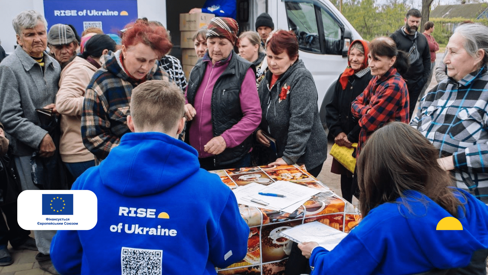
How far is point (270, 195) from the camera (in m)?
2.207
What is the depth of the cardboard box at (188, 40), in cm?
607.4
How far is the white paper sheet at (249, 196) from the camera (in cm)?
224.0
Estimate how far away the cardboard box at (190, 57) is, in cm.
602.7
